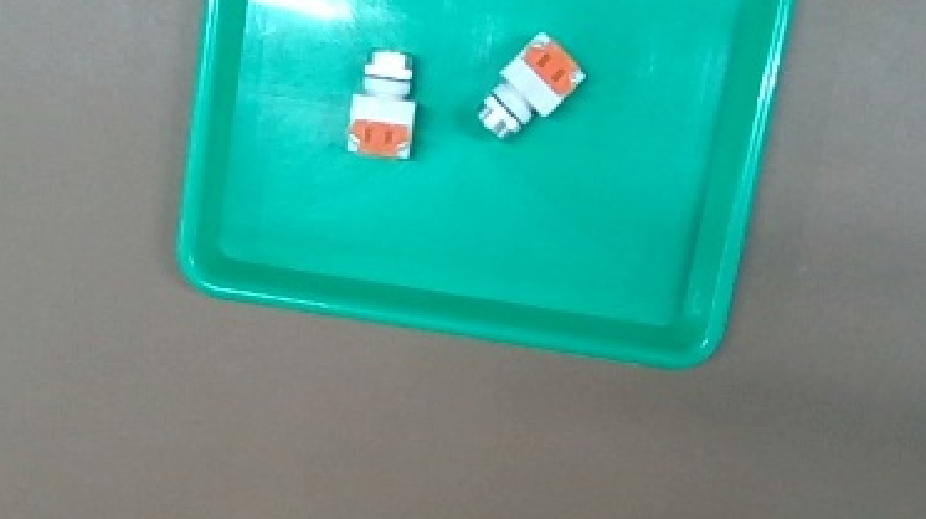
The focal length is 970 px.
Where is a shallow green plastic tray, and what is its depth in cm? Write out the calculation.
Position in the image: (584, 232)
Edge pixels: (198, 77), (758, 163)
Size in the image = √((758 - 198)² + (163 - 77)²) = 567 px
Actual size ≈ 33.5 cm
Depth = focal length × actual size / size in the image = 970 × 33.5 / 567 = 57.3 cm
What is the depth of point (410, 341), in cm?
61.7
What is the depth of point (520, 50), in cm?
58.3
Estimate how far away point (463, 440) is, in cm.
62.8
